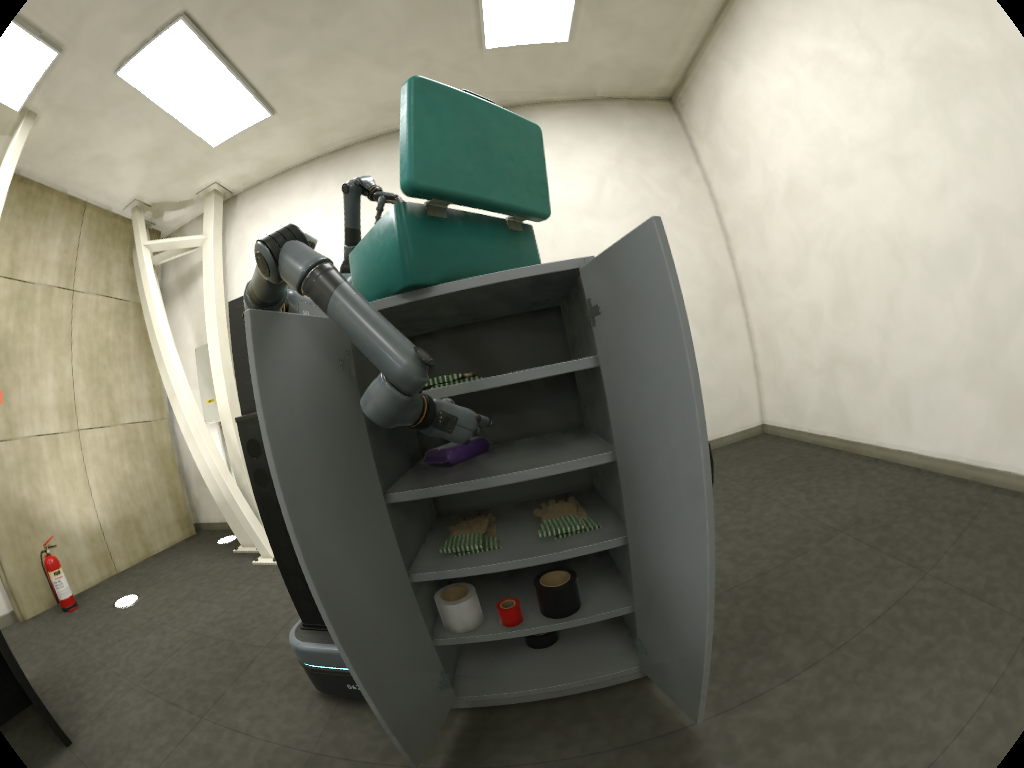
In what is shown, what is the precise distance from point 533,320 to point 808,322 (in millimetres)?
2143

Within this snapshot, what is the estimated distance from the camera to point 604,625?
3.320 feet

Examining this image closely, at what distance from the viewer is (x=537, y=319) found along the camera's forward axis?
3.955 feet

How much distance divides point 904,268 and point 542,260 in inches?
96.63

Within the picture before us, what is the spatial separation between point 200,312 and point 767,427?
5387 mm

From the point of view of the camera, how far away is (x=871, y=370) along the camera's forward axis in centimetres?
147.1

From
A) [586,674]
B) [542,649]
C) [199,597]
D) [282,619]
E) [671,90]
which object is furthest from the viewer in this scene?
[671,90]

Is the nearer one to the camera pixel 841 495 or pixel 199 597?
pixel 841 495

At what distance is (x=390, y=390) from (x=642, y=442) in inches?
17.72

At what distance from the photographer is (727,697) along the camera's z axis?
0.60 meters

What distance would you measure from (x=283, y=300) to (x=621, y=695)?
4.397 feet

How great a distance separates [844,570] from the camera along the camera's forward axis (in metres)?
0.84

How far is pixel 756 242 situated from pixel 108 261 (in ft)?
18.78

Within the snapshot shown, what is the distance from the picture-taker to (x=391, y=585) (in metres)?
0.70

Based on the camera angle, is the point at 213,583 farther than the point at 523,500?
Yes

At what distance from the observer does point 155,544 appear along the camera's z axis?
6.738ft

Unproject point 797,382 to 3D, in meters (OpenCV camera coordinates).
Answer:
(2.139, -0.011, 2.224)

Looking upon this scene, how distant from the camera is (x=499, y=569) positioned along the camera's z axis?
0.80 metres

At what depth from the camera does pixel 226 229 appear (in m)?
2.71

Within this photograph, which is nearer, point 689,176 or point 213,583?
point 213,583

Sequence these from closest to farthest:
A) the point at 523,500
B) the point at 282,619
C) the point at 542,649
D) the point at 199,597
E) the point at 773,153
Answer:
the point at 542,649 → the point at 523,500 → the point at 282,619 → the point at 199,597 → the point at 773,153

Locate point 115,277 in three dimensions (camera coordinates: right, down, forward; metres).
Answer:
(-3.758, -1.010, 1.974)

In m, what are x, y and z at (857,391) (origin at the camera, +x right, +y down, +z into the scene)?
(2.149, 0.047, 1.613)
